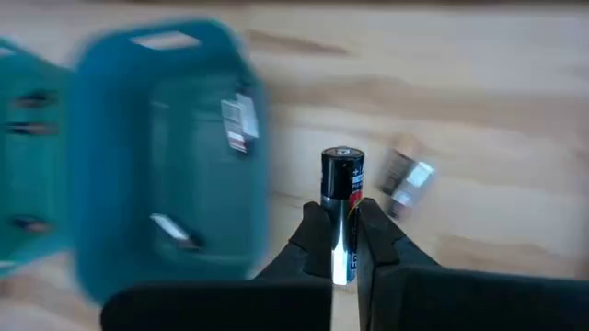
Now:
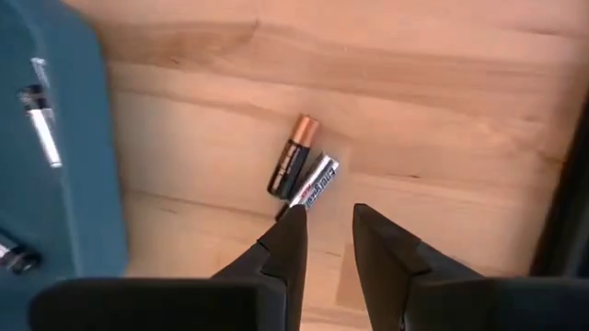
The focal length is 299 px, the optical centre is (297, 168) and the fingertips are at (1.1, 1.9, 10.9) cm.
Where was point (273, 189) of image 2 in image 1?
[386, 188]
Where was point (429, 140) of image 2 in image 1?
[502, 152]
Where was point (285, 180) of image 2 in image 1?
[395, 182]
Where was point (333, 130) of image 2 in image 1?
[427, 146]
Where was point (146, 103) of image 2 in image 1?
[294, 132]
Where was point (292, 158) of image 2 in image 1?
[400, 165]
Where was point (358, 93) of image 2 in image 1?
[444, 121]
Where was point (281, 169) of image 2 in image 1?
[391, 174]
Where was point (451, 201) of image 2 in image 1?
[523, 198]
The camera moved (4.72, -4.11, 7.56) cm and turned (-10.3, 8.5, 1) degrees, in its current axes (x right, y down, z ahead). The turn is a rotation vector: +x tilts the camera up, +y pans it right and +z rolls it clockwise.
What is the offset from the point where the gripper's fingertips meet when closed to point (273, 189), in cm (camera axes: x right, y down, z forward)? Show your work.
Match in image 1: (386, 188)
Lens distortion: small
Corrected for the turn = (386, 188) rotated by (10.3, -8.5, -1) degrees = (339, 133)
Shift in x = 339 - 273 = 66 px
Pixels from centre = 339 - 297 = 42 px
Depth = (focal length * move right - pixels from centre * move ahead) / shift = (299 * 4.72 - 42 * 7.56) / 66 = (1411.28 - 317.52) / 66 = 1093.76 / 66 = 16.6 cm
Right of the camera = (x - centre x) * depth / focal length = (273 - 297) * 16.6 / 299 = -1.3 cm
Down from the camera = (y - centre y) * depth / focal length = (189 - 168) * 16.6 / 299 = 1.2 cm
From the fingertips = (right, down, depth) - fingertips = (-1.3, 1.2, 16.6) - (1.1, 1.9, 10.9) = (-2.4, -0.7, 5.7) cm
Between the fingers? no
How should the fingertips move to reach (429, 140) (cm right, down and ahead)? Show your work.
Match in image 1: (502, 152)
Lens distortion: small
Corrected for the turn = (502, 152) rotated by (10.3, -8.5, -1) degrees = (446, 98)
Shift in y = 98 - 140 = -42 px
Pixels from centre = 98 - 168 = -70 px
Depth = (focal length * move down - pixels from centre * move ahead) / shift = (299 * (-4.11) - (-70) * 7.56) / (-42) = (-1228.89 - (-529.2)) / (-42) = -699.69 / (-42) = 16.7 cm
Right of the camera = (x - centre x) * depth / focal length = (429 - 297) * 16.7 / 299 = 7.4 cm
Down from the camera = (y - centre y) * depth / focal length = (140 - 168) * 16.7 / 299 = -1.6 cm
From the fingertips = (right, down, depth) - fingertips = (7.4, -1.6, 16.7) - (1.1, 1.9, 10.9) = (6.3, -3.5, 5.8) cm
Between the fingers? no
